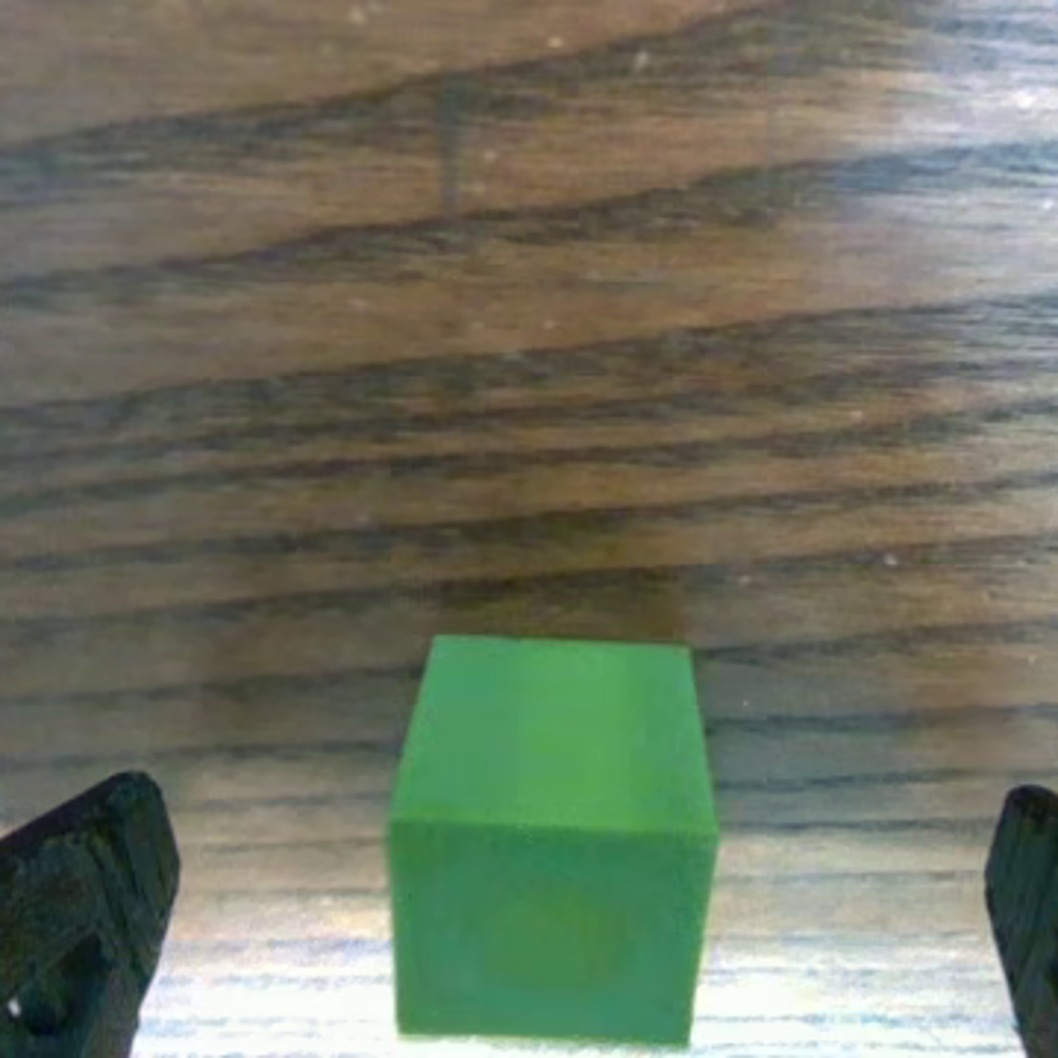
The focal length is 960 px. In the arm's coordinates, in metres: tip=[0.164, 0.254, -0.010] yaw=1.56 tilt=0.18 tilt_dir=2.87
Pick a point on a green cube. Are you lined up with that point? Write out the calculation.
Green cube: pixel (542, 839)
Going straight down, the gripper lands at: (584, 823)
Gap right in the image ≈ -0.002 m
Gap up in the image ≈ 0.015 m
Image right, in the arm's axes = (cos(yaw), sin(yaw)) = (cos(1.56), sin(1.56)) = (0.011, 1.000)
Image up, in the arm's axes = (-sin(yaw), cos(yaw)) = (-1.000, 0.011)
Move = gap right × image right + gap up × image up = -0.002 × (0.011, 1.000) + 0.015 × (-1.000, 0.011) = (-0.015, -0.002) m
Target = tip + move = (0.164, 0.254) + (-0.015, -0.002) = (0.149, 0.252) m
Distance to move = √((-0.015)² + (-0.002)²) = 0.015 m
Lined up (within 0.02 m)? 0.015 < 0.02, so yes
